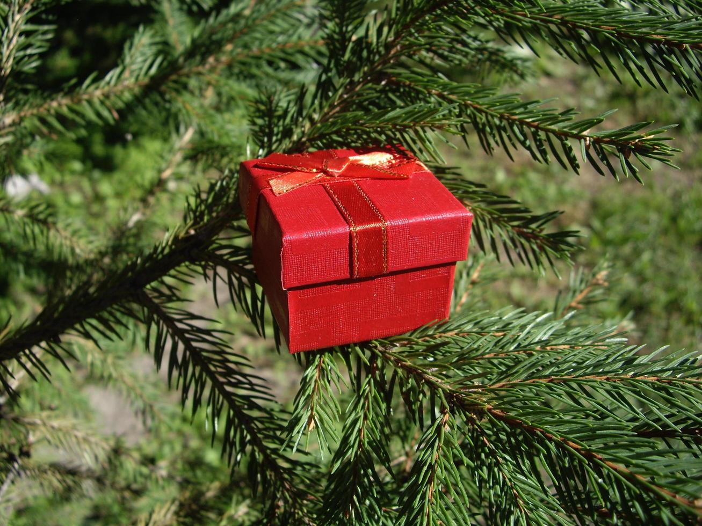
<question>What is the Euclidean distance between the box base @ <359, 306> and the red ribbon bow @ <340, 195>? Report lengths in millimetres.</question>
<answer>Approximately 27 millimetres</answer>
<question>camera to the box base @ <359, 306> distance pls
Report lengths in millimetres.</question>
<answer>Approximately 207 millimetres</answer>
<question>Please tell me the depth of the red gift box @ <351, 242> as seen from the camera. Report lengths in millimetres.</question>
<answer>Approximately 196 millimetres</answer>
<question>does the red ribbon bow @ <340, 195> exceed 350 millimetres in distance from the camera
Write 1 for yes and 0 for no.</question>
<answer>0</answer>
